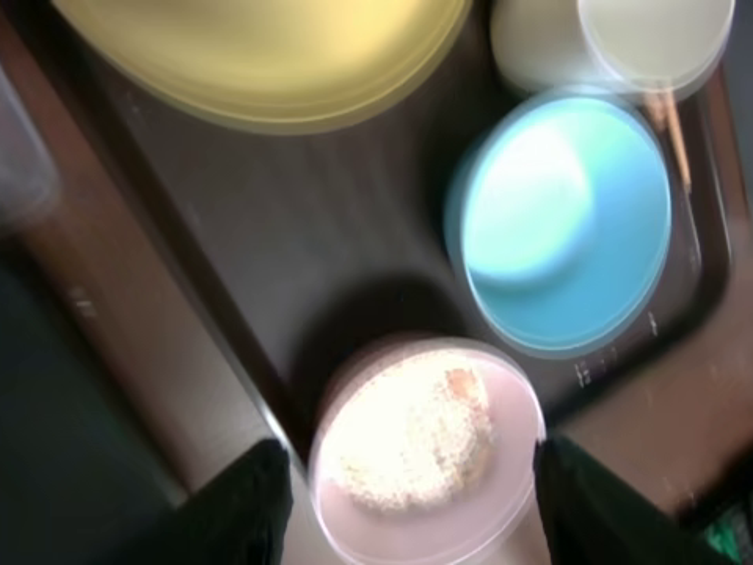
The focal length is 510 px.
Could you tell me how far to the left or right the dark-brown serving tray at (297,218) is from the fingers? left: 5.2 centimeters
how far ahead along the gripper direction is the dark-brown serving tray about 16.0 centimeters
